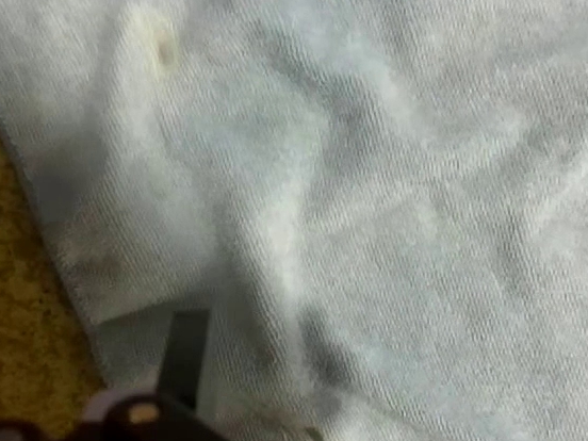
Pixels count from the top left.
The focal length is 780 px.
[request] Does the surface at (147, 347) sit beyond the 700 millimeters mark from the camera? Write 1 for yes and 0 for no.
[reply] 0
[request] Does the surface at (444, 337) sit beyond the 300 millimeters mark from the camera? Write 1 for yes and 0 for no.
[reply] 1
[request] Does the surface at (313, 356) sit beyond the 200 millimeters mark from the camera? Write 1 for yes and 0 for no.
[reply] 1
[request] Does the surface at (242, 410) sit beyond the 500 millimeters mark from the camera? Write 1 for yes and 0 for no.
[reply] 0
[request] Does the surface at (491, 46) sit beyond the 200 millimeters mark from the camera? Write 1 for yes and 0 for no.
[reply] 1
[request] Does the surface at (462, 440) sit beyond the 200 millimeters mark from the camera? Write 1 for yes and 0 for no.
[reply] 1
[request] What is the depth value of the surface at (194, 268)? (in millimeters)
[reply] 352 millimeters
